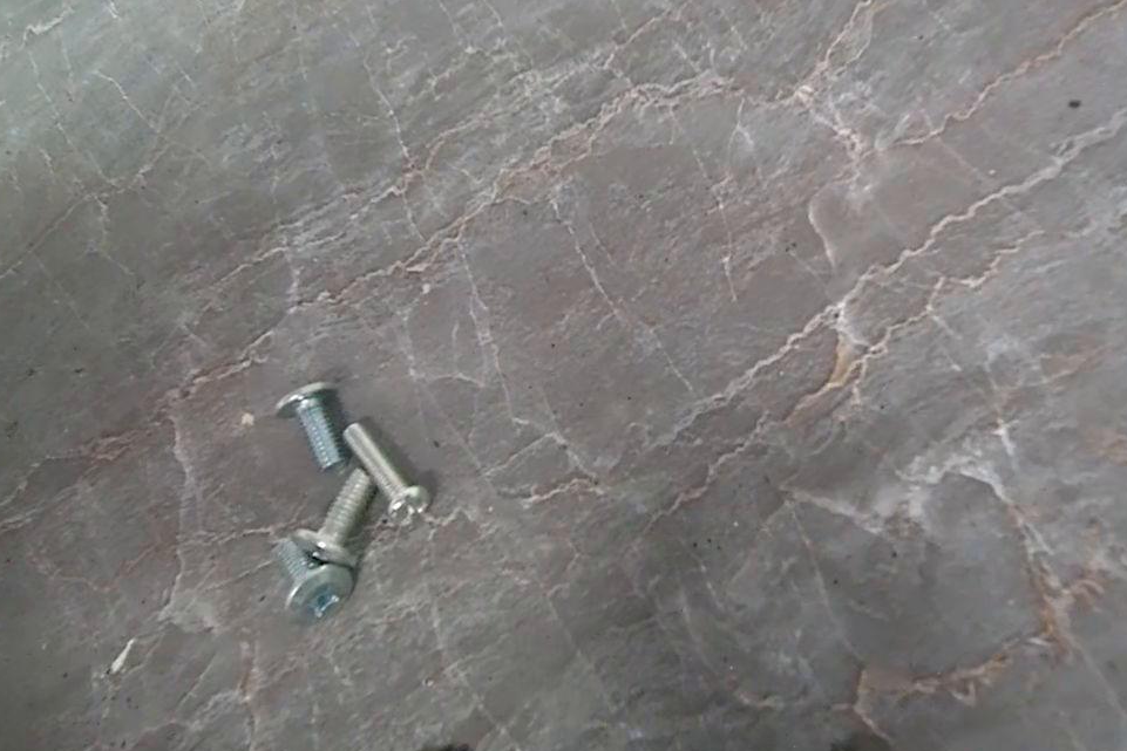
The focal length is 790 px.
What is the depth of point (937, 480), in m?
0.13
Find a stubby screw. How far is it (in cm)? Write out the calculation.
Location: (378, 462)
Opposite edges: (359, 421), (416, 516)
Size in the image = sqrt((416 - 359)**2 + (516 - 421)**2) = 111 px
Actual size ~ 2.2 cm
Distance from the camera = focal length * actual size / size in the image = 790 * 2.2 / 111 = 15.7 cm
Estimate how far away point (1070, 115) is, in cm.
14.1
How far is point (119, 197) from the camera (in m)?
0.20
